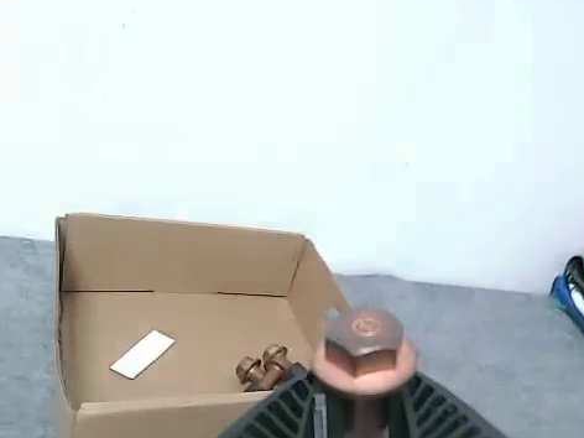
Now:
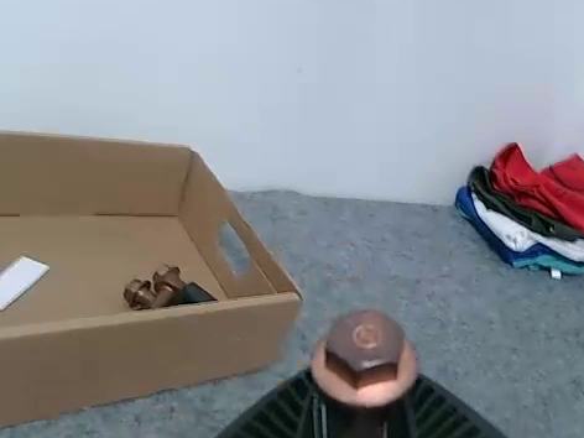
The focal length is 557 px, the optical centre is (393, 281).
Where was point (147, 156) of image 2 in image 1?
[267, 243]
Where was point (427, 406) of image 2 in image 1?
on the gripper
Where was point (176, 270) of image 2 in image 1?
[284, 350]
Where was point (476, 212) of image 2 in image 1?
[574, 303]
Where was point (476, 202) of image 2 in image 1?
[574, 293]
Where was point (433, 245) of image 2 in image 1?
[528, 335]
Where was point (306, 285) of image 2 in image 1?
hidden
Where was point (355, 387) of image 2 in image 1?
moved
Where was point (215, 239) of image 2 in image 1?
[320, 321]
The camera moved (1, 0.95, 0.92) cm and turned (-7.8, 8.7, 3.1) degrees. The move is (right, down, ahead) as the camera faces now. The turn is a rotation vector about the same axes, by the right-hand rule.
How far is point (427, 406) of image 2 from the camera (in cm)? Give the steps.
In image 1: it moves with the camera, so can't triangulate
Depth by eye ≈ 11.1 cm
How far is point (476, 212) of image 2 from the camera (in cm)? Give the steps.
In image 1: (574, 303)
Lens distortion: small
Corrected for the turn = (574, 303) rotated by (7.8, -8.7, -3.1) degrees = (484, 220)
Shift in x = 484 - 476 = 8 px, too small to triangulate
Depth by eye ≈ 74.2 cm
